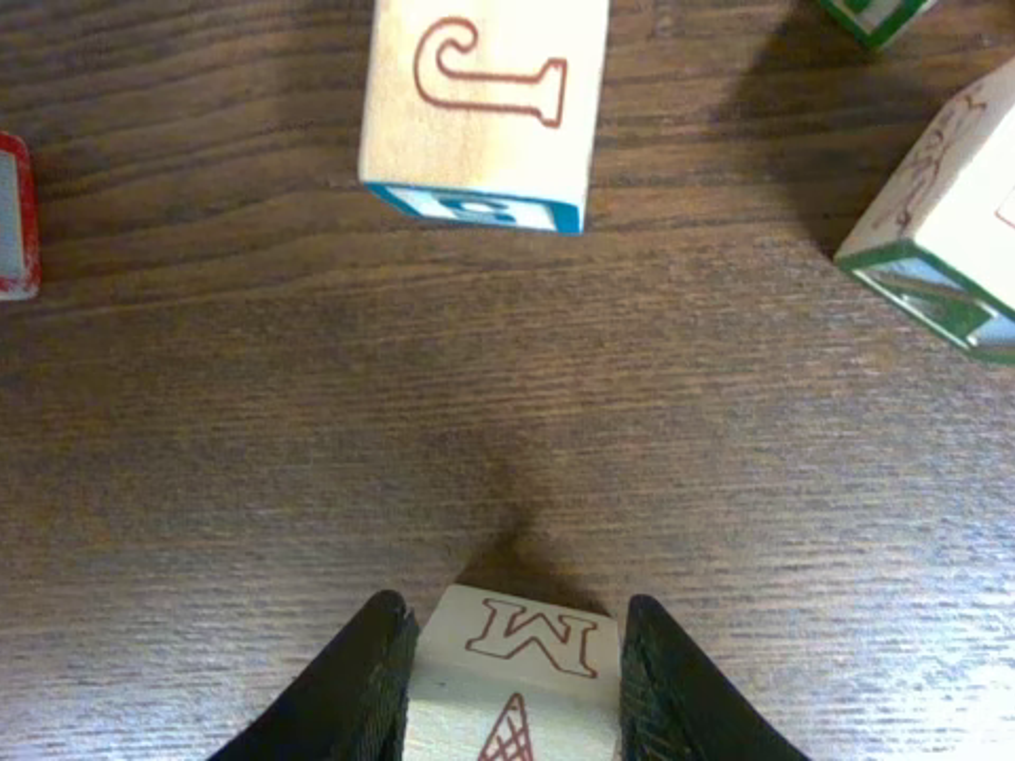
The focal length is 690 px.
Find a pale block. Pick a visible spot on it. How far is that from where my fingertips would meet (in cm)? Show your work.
Where the fingertips would meet: pixel (508, 630), depth ≈ 9.5 cm
Pale block: pixel (485, 64), depth ≈ 8.8 cm
Forward = object depth − fingertip depth = 8.8 − 9.5 = -0.7 cm
Right of the fingertips ≈ -0.3 cm
Down from the fingertips ≈ -7.5 cm
Straight-line distance = √(forward² + right² + down²) = √((-0.7)² + (-0.3)² + (-7.5)²) = 7.5 cm
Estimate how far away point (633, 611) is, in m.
0.087
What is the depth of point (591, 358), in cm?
12.0
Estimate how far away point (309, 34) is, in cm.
12.2
